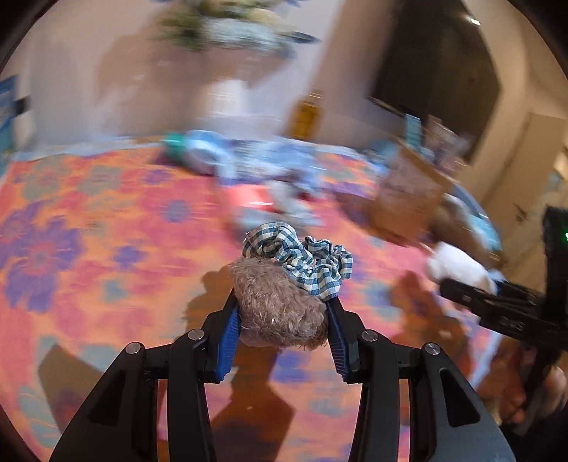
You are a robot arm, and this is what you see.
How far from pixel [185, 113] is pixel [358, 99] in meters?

0.424

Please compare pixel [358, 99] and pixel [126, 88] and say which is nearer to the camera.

pixel [126, 88]

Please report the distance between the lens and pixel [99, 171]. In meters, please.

0.208

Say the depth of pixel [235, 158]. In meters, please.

0.252

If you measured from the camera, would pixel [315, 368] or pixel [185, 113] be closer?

pixel [315, 368]

